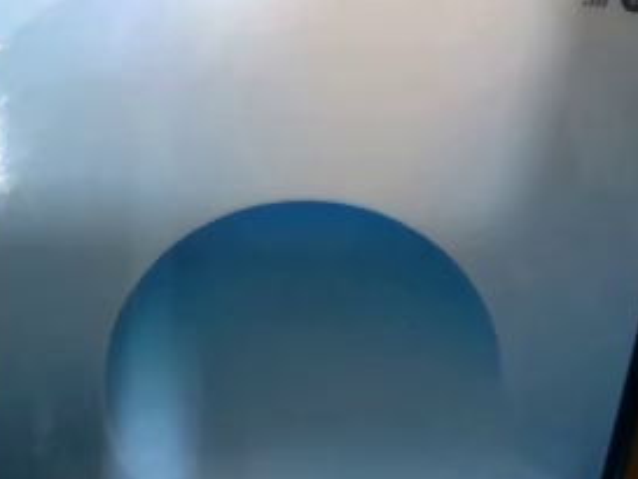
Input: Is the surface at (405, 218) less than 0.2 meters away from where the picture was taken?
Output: yes
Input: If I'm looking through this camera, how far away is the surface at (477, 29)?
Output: 0.08 meters
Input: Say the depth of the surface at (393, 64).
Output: 0.08 meters
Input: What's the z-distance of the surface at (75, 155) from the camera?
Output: 0.08 meters
